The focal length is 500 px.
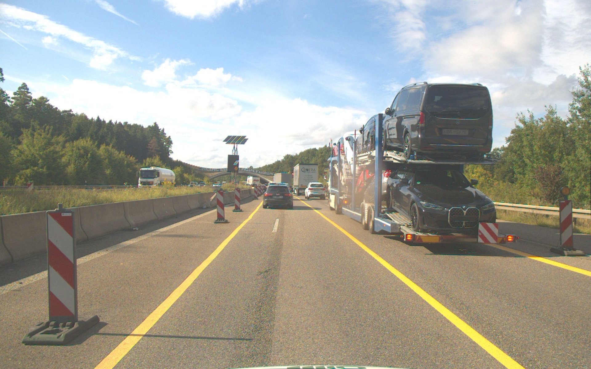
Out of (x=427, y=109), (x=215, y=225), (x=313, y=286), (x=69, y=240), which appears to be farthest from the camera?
(x=215, y=225)

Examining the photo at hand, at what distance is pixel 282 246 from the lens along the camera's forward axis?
12230mm

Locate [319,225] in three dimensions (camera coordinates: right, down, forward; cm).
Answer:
(71, 156, 1823)

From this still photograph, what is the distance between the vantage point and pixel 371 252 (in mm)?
11261

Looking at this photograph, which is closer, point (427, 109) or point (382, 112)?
point (427, 109)

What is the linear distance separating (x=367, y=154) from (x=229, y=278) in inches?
408

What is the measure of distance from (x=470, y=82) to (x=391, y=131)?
4.77 m

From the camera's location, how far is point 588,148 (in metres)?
34.4

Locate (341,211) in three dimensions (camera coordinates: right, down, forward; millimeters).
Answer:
(2062, 1416, 25045)

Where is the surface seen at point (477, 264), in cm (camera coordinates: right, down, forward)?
(348, 156, 976)

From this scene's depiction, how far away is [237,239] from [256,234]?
143cm

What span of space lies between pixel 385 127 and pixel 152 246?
278 inches

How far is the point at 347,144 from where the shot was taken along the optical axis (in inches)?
972

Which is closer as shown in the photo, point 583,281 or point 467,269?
point 583,281

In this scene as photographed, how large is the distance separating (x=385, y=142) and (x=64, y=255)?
34.6 feet

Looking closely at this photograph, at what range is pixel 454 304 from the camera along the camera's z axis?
6.46 m

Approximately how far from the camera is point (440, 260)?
1020 centimetres

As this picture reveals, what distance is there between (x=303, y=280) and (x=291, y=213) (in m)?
18.0

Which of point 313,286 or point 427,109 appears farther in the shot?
point 427,109

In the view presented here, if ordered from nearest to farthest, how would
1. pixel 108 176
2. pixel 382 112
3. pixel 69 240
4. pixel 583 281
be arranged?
pixel 69 240, pixel 583 281, pixel 382 112, pixel 108 176

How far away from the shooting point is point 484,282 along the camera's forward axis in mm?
7949

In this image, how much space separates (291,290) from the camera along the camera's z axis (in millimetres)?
7347

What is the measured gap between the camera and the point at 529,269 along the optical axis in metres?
9.28
